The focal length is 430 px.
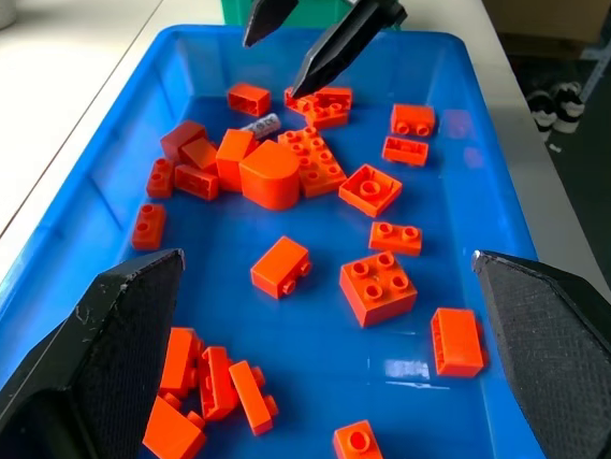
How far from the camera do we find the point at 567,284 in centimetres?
7.2

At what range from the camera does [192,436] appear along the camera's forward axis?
178 millimetres

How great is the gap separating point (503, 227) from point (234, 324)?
5.59 inches

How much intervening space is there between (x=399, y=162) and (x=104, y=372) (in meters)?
0.274

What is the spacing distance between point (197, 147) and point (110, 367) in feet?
0.836

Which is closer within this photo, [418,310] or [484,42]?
[418,310]

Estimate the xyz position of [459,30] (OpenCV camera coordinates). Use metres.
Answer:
(0.159, -0.206, 0.442)

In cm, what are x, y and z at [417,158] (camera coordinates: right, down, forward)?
(7.7, -4.9, 29.8)

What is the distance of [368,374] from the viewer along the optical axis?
0.211 meters

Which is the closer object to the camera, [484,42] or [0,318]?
[0,318]

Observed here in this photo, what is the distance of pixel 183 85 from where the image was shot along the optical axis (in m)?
0.349

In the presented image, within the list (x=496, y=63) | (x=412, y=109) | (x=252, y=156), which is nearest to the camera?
(x=252, y=156)

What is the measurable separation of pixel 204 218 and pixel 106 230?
0.196ft

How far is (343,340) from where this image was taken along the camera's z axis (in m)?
0.222

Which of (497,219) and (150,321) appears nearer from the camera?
(150,321)

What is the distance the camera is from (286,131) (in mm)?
333

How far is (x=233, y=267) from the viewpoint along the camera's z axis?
25.1cm

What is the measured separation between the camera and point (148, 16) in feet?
1.400

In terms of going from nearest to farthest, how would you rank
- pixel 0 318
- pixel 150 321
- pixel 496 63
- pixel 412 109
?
pixel 150 321 < pixel 0 318 < pixel 412 109 < pixel 496 63

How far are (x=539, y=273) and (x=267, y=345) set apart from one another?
0.164 meters

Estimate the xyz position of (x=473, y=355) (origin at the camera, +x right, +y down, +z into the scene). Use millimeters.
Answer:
(79, 59, 201)

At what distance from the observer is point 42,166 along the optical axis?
270mm

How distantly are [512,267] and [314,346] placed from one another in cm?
14.9
